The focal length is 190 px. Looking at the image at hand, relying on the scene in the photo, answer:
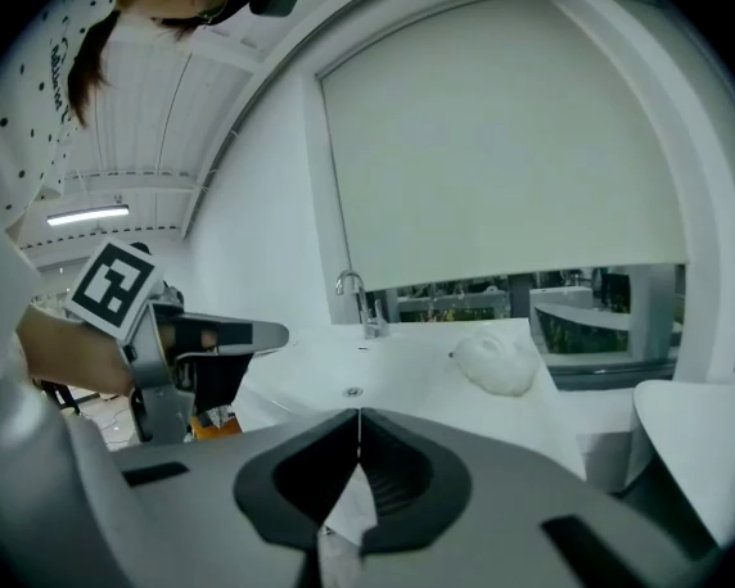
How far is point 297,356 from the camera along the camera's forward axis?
2.258 feet

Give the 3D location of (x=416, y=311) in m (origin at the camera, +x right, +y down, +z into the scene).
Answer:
(0.391, 0.135, 1.497)

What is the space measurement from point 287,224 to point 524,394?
1.186 meters

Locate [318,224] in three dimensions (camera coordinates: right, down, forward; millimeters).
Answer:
(-238, -342, 902)

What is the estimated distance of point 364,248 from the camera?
38.09 inches

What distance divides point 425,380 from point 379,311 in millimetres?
320

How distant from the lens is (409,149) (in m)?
0.764

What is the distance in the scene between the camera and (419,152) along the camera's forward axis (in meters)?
0.743

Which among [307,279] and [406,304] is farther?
[406,304]

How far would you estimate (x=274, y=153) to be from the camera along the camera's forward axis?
1.038 metres

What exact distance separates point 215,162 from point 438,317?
2.929 meters

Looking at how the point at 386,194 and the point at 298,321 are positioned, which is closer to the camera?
the point at 386,194

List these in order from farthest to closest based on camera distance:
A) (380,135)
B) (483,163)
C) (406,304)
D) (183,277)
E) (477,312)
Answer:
(183,277) > (406,304) > (477,312) > (380,135) > (483,163)

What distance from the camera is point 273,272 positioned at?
1152 millimetres

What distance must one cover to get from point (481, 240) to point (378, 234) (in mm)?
457

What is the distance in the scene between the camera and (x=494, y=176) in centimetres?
60.4

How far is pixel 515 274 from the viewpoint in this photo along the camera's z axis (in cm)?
62.0

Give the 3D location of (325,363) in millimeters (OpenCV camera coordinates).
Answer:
(-138, 231, 603)

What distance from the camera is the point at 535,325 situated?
3.903 feet

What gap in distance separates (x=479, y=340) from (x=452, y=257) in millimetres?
473

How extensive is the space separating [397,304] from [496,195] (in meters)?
0.983

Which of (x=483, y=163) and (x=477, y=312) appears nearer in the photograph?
(x=483, y=163)

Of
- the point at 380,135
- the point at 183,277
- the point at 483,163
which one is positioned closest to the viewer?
the point at 483,163
